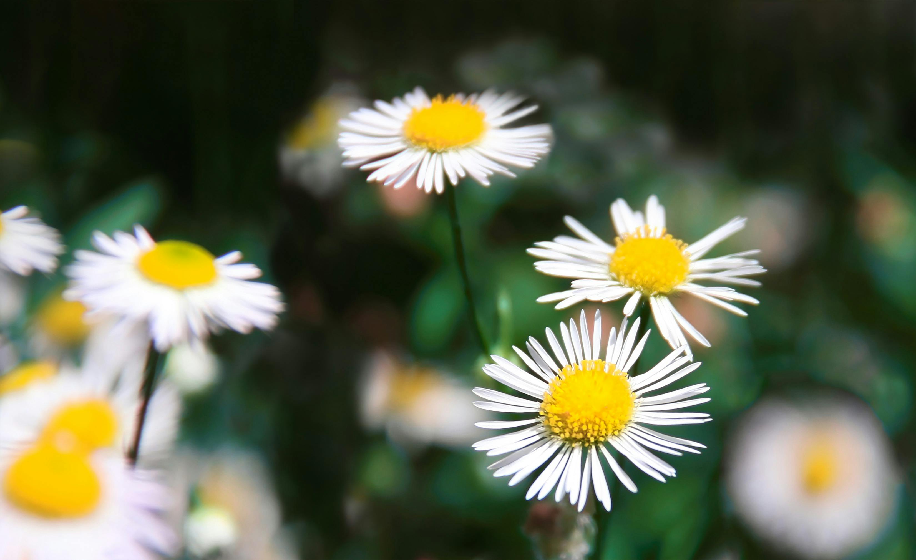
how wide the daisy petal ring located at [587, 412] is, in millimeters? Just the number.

20

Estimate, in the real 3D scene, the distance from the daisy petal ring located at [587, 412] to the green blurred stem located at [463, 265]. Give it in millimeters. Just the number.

20

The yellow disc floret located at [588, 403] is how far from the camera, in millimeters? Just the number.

88

